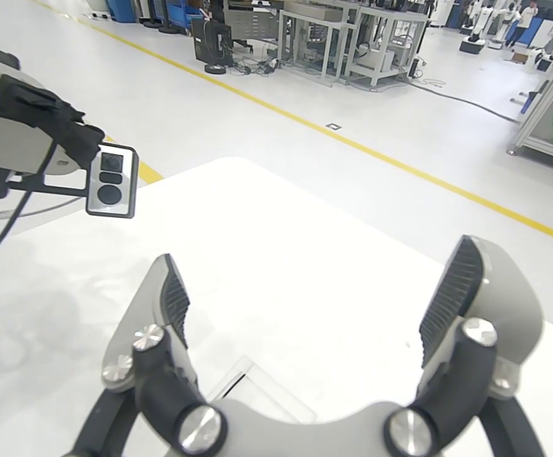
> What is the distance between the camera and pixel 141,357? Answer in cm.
8.0 cm
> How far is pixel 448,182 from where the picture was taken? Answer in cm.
199.6 cm
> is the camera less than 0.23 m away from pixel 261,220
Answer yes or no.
no
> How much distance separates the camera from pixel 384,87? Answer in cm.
369.4 cm
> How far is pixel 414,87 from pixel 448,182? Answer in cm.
258.7 cm
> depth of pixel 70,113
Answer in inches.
6.4 in
